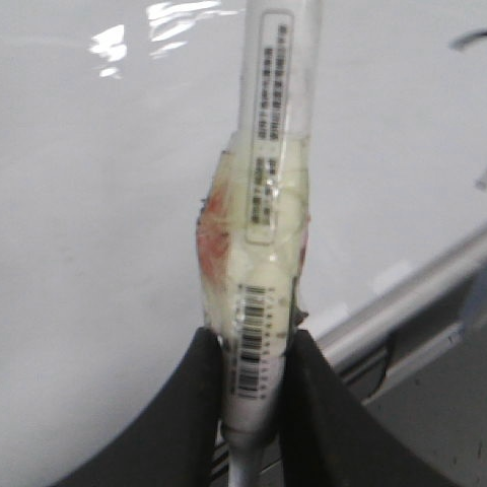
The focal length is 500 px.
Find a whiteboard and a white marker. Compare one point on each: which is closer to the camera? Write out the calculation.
Whiteboard: pixel (51, 202), depth: about 19.8 cm
White marker: pixel (269, 202), depth: about 9.7 cm
Comparison: 9.7 < 19.8
Answer: white marker
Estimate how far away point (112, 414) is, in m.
0.234
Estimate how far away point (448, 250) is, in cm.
27.8
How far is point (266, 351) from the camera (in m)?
0.100
